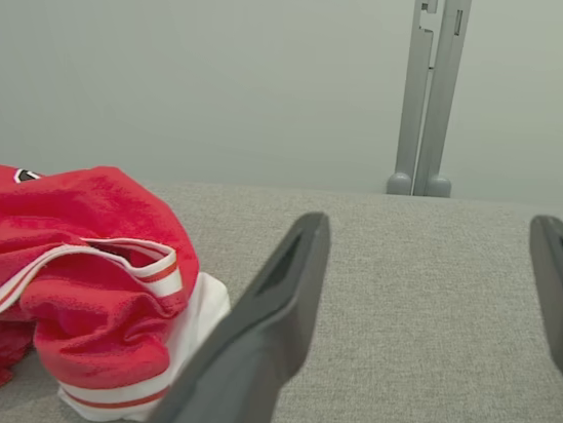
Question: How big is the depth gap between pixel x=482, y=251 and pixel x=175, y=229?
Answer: About 6.5 cm

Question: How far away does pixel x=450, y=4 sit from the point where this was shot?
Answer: About 65.9 cm

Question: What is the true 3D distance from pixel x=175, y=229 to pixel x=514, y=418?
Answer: About 21.6 cm

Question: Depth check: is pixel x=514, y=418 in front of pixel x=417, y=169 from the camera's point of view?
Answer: Yes

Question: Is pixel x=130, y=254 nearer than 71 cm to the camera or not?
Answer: Yes

